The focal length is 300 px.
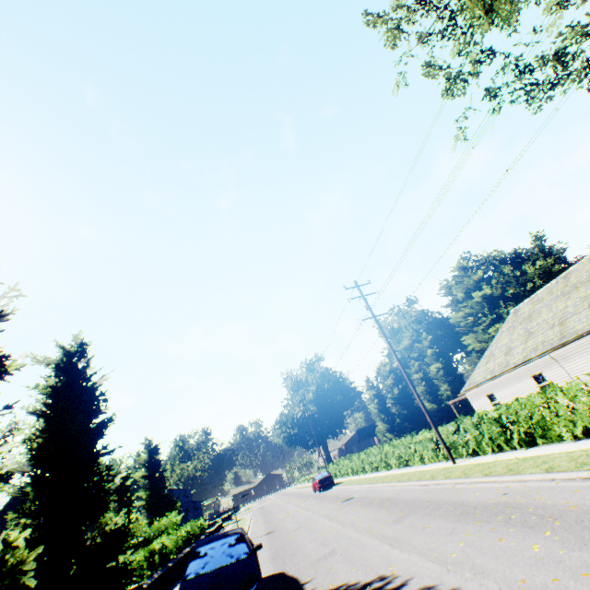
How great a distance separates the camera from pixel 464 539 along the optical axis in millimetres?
6312

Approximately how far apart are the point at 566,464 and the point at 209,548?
9.90 meters

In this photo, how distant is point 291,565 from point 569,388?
10.9 m

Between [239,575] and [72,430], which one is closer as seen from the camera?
[239,575]

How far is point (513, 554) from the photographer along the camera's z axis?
5.00 metres

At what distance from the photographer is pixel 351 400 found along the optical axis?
73.9m

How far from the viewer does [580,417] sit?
977 cm

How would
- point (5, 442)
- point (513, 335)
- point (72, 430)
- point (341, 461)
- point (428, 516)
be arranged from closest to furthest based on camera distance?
point (428, 516)
point (72, 430)
point (513, 335)
point (341, 461)
point (5, 442)

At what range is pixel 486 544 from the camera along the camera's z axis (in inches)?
225

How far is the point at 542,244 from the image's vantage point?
71.4 m

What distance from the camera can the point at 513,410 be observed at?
13227 millimetres

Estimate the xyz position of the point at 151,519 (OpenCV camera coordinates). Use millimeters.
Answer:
(-21138, 33101, 43500)

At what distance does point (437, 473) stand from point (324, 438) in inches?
2070

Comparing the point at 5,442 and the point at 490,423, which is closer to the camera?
the point at 490,423

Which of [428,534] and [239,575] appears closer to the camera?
[239,575]

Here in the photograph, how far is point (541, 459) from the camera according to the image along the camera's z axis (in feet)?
31.1

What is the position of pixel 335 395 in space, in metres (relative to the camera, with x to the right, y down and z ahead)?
(8.84, 22.24, 65.00)

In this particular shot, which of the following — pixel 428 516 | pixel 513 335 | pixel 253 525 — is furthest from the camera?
pixel 253 525

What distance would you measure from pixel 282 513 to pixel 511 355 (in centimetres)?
2288

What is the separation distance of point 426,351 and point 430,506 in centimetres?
5195

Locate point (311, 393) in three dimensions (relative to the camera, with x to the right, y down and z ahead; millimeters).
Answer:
(3257, 19823, 59562)

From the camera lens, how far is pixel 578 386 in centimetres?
960

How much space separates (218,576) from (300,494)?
3897 centimetres
